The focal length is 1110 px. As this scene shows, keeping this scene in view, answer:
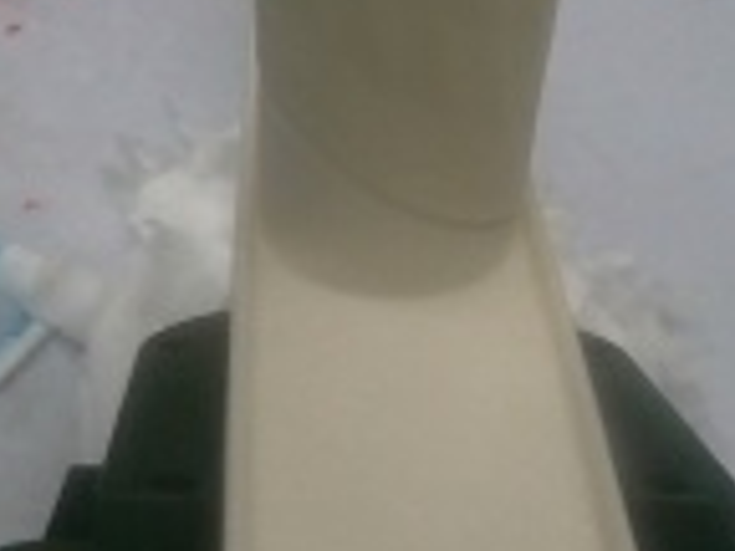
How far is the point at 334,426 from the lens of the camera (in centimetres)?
8.5

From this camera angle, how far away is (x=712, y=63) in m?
0.310

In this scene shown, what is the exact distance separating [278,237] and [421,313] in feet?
0.047

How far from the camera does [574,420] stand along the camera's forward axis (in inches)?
3.41

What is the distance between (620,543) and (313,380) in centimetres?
2.6

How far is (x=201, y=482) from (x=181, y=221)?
157 millimetres

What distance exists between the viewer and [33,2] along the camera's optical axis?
0.966 feet

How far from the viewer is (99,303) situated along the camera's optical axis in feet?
0.718

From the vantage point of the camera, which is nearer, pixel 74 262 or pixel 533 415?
pixel 533 415

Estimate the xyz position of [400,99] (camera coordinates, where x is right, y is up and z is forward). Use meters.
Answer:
(0.002, 0.014, 0.089)

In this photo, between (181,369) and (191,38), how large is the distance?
0.683 feet

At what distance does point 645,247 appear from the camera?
25.3cm

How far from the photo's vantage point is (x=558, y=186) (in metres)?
0.265

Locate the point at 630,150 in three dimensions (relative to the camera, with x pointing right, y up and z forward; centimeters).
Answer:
(6.3, 3.0, 27.8)

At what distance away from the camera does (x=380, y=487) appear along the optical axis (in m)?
0.081

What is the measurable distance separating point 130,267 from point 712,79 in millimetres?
167

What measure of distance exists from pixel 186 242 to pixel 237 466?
151 mm

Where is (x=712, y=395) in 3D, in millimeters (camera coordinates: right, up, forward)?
(68, -24, 224)

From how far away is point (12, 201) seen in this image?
23.9 centimetres
